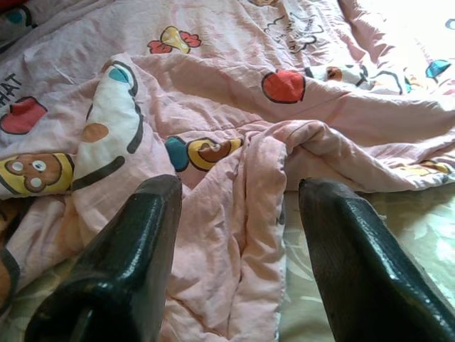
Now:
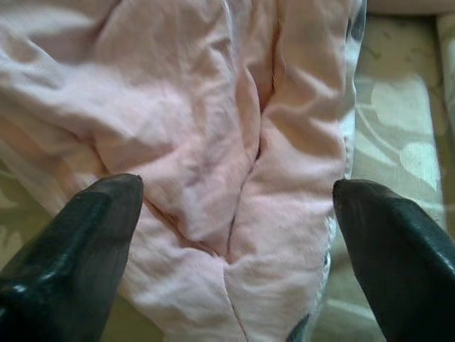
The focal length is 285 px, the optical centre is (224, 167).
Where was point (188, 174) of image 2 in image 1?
[207, 293]
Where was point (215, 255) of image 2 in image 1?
[221, 335]
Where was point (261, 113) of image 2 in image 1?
[241, 258]
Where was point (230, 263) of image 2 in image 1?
[228, 339]
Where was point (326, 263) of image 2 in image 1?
[275, 337]
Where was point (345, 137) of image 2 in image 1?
[280, 270]
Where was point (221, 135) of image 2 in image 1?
[221, 270]
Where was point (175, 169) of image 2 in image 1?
[201, 291]
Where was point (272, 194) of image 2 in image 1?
[247, 301]
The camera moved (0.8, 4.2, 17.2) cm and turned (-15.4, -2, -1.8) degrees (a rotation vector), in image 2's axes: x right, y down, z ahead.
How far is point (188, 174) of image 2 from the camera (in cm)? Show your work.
Same point in image 1: (207, 293)
Lens distortion: small
Corrected for the turn = (207, 293) rotated by (15.4, 2, 1.8) degrees = (215, 209)
Disparity in y = 209 - 174 = 35 px
Pixels from centre = 209 - 167 = 42 px
Depth = (focal length * move down - pixels from centre * move ahead) / disparity = (285 * 4.2 - 42 * 17.2) / 35 = (1197 - 722.4) / 35 = 474.6 / 35 = 13.6 cm
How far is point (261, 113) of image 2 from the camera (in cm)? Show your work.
Same point in image 1: (241, 258)
Lens distortion: small
Corrected for the turn = (241, 258) rotated by (15.4, 2, 1.8) degrees = (248, 179)
Disparity in y = 179 - 113 = 66 px
Pixels from centre = 179 - 167 = 12 px
Depth = (focal length * move down - pixels from centre * move ahead) / disparity = (285 * 4.2 - 12 * 17.2) / 66 = (1197 - 206.4) / 66 = 990.6 / 66 = 15.0 cm
